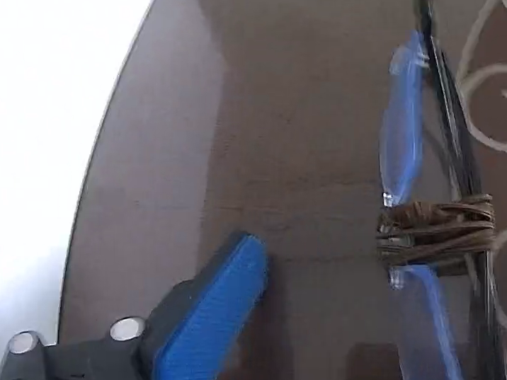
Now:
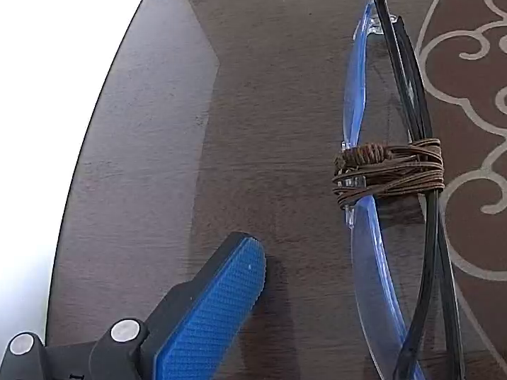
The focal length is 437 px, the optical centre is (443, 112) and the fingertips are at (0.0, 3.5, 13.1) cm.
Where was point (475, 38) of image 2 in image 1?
out of view
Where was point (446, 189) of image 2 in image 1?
[494, 246]
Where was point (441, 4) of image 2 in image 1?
[482, 34]
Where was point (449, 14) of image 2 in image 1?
[490, 46]
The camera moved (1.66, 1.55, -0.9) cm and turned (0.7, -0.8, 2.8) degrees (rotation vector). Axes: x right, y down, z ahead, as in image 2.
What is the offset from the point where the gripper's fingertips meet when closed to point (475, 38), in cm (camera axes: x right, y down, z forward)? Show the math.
Same point in image 1: out of view, so can't triangulate
Estimated depth ≈ 16.5 cm
Right of the camera = (x − centre x) × depth ÷ focal length = (475 − 443) × 16.5 ÷ 437 = 1.2 cm
Down from the camera = (y − centre y) × depth ÷ focal length = (38 − 112) × 16.5 ÷ 437 = -2.8 cm
Offset = (right, down, depth) − fingertips = (1.2, -2.8, 16.5) − (0.0, 3.5, 13.1) = (1.2, -6.3, 3.4) cm
Between the fingers? no
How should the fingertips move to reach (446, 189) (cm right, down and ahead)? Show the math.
Same point in image 1: (494, 246)
Lens distortion: small
Corrected for the turn = (494, 246) rotated by (-0.7, 0.8, -2.8) degrees = (507, 249)
Shift in x = 507 − 446 = 61 px
Pixels from centre = 507 − 443 = 64 px
Depth = (focal length × move right − pixels from centre × move ahead) ÷ shift = (437 × 1.66 − 64 × (-0.9)) ÷ 61 = (725.42 − (-57.6)) ÷ 61 = 783.02 ÷ 61 = 12.8 cm
Right of the camera = (x − centre x) × depth ÷ focal length = (446 − 443) × 12.8 ÷ 437 = 0.1 cm
Down from the camera = (y − centre y) × depth ÷ focal length = (189 − 112) × 12.8 ÷ 437 = 2.3 cm
Offset = (right, down, depth) − fingertips = (0.1, 2.3, 12.8) − (0.0, 3.5, 13.1) = (0.1, -1.2, -0.3) cm
Between the fingers? maybe
